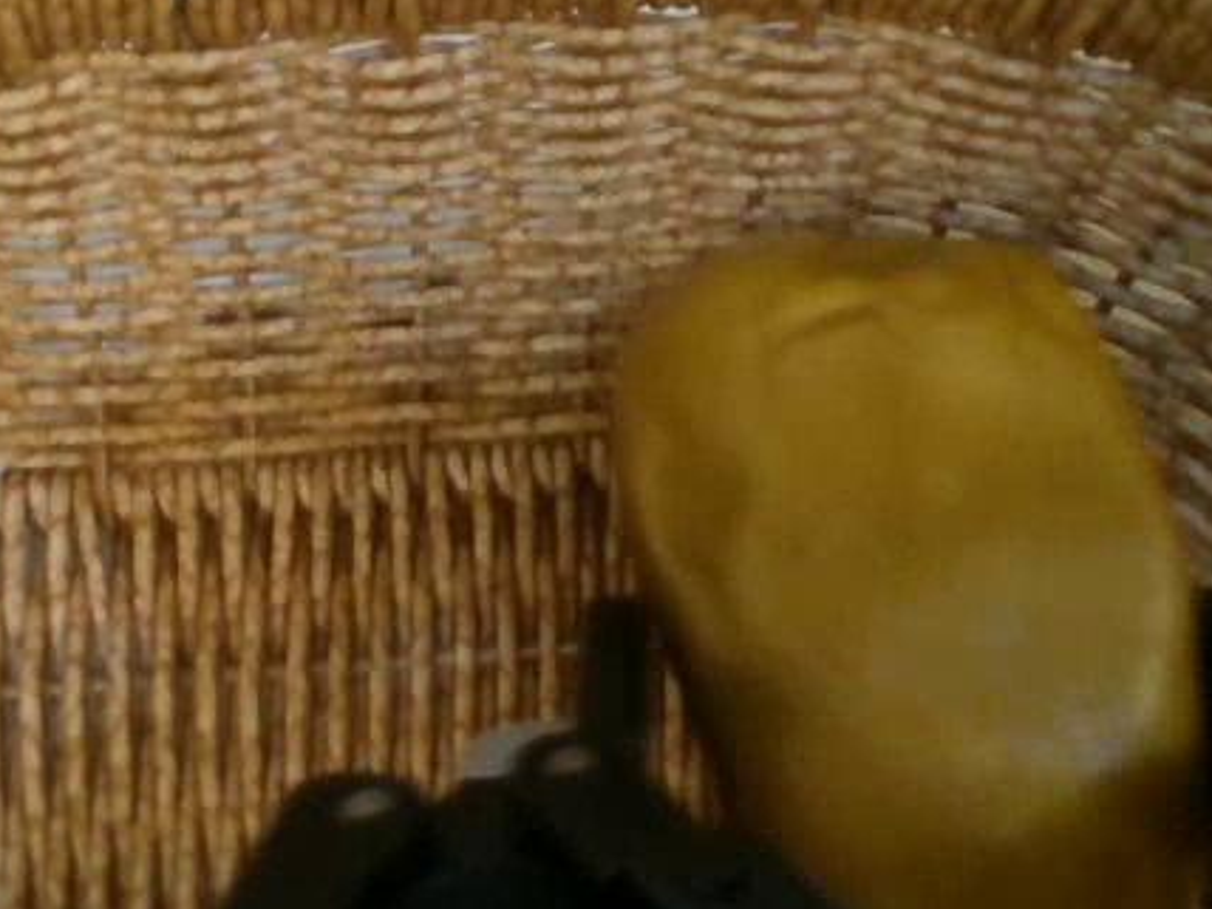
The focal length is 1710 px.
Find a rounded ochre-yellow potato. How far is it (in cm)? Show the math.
Pixel: (899, 516)
Edge pixels: (660, 607), (1185, 571)
Span in pixels = sqrt((1185 - 660)^2 + (607 - 571)^2) = 526 px
Physical span ≈ 5.5 cm
Distance = focal length * physical span / span in pixels = 1710 * 5.5 / 526 = 17.9 cm
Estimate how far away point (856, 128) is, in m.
0.204
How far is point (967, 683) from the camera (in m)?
0.170
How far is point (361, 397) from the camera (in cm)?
22.1
